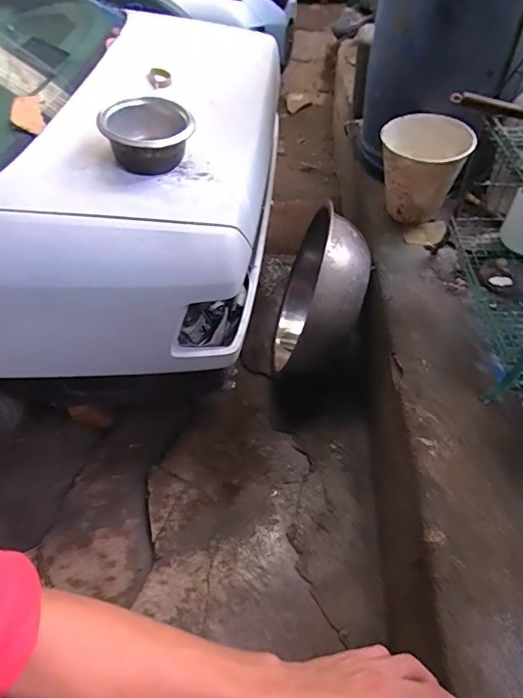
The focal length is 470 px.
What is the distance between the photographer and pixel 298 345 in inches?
59.30

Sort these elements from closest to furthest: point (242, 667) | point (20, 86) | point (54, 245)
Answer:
point (242, 667) < point (54, 245) < point (20, 86)

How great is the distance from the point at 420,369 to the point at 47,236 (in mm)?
933

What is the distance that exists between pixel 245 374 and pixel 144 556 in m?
0.712

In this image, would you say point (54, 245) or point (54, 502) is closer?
point (54, 245)

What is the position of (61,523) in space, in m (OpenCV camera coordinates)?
(-0.636, 0.556, 1.508)

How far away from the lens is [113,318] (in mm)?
1122

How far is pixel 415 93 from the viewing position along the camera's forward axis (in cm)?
154.8

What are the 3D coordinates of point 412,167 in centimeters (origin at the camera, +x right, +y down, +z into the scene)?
(44.4, -53.4, 139.5)

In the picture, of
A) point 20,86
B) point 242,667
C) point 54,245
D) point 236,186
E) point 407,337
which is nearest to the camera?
point 242,667

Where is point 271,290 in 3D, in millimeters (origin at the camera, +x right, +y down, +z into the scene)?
(46, -256, 2080)

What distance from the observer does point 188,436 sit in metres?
1.614

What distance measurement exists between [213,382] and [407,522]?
68.3 centimetres

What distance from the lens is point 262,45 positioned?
5.368ft

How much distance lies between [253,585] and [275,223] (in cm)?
167.5

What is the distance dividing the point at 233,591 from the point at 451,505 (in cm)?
69.8

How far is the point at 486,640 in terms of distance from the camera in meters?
0.799

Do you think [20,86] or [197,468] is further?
[20,86]

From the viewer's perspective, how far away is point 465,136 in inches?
56.77

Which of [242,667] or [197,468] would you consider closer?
[242,667]

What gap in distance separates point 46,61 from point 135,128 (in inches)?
21.42

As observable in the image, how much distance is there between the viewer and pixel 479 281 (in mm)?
1288

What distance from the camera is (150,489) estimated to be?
4.990 ft
